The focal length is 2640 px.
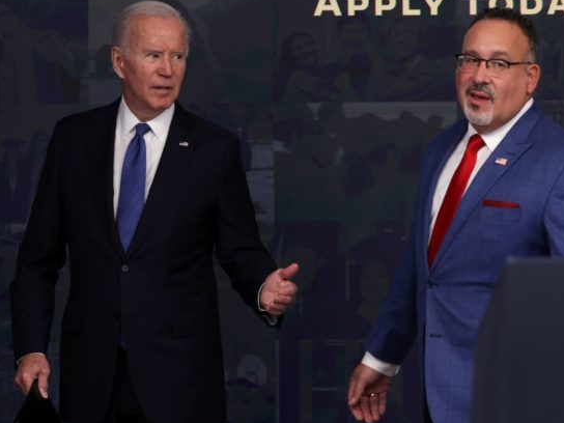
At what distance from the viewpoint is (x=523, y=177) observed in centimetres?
659

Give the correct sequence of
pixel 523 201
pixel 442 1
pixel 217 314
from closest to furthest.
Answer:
1. pixel 523 201
2. pixel 217 314
3. pixel 442 1

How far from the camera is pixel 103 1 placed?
396 inches

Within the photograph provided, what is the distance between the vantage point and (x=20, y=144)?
10065 millimetres

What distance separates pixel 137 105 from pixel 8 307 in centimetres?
256

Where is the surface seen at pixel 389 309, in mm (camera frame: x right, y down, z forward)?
(293, 267, 7210)

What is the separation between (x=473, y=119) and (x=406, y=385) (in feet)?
11.1

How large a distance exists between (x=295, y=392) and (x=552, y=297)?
598 centimetres

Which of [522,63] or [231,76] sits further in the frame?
[231,76]

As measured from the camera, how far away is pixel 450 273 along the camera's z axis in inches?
263

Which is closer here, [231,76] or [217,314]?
[217,314]

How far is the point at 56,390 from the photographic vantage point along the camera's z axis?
10162mm

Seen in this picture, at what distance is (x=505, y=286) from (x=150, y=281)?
342 cm

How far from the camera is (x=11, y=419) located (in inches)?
400

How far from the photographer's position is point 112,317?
24.6ft

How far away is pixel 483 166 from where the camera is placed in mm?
6697

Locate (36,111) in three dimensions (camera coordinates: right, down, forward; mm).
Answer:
(-932, -380, 10064)

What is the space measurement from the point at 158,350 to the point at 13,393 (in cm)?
281

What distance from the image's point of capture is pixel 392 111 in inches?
391

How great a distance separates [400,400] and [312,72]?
129cm

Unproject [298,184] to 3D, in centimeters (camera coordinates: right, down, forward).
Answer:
(6, -10, 997)

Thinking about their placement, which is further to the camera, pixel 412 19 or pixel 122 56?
pixel 412 19

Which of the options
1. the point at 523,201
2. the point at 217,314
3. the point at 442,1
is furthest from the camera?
the point at 442,1
